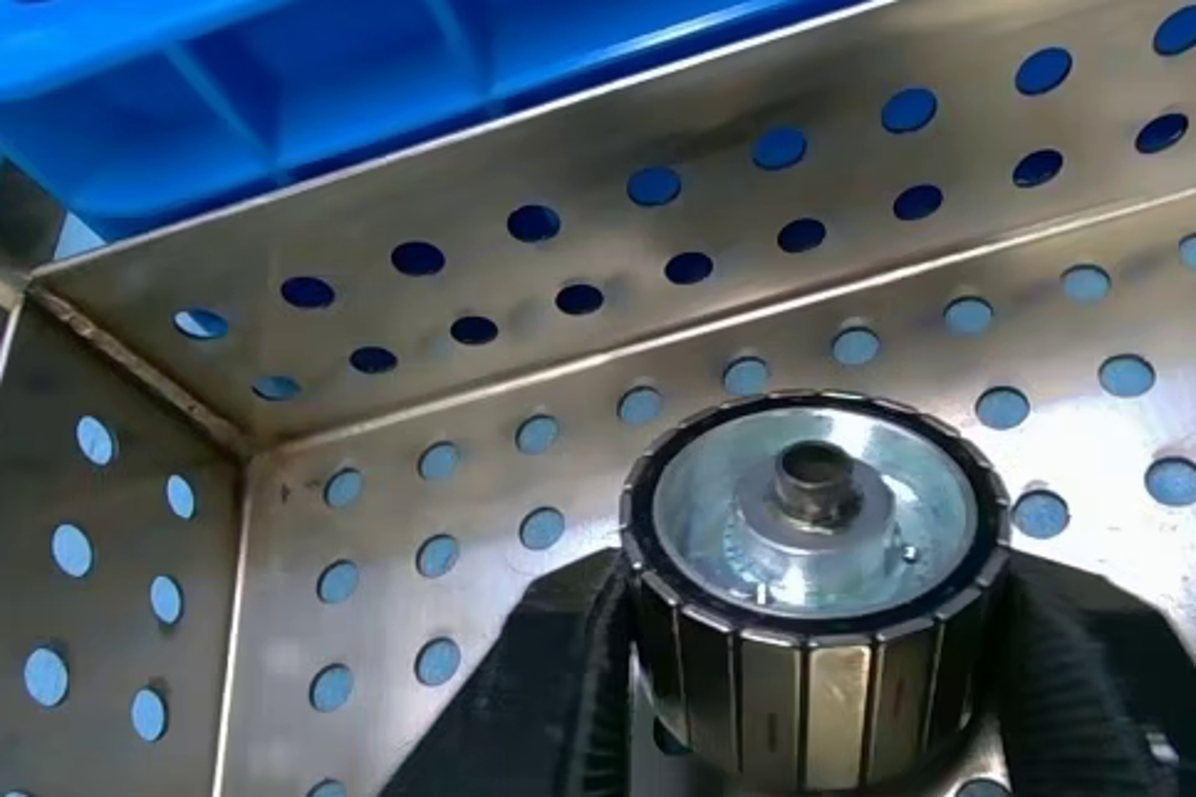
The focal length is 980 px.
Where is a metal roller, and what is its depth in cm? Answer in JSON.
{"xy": [810, 535], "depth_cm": 8.7}
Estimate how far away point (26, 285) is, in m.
0.112
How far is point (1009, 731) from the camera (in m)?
0.091
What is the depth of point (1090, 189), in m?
0.127
